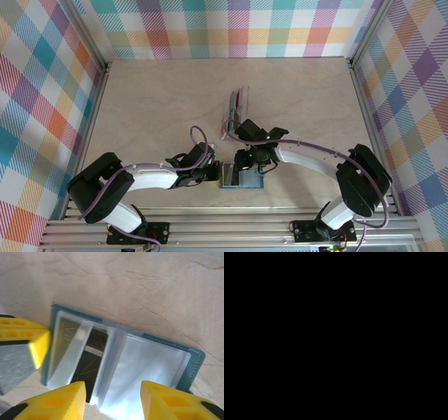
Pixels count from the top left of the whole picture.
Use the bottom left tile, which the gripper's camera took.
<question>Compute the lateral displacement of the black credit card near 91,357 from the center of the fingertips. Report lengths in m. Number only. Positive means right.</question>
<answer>-0.021</answer>
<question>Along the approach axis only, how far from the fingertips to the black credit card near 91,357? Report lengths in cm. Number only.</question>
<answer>5.1</answer>
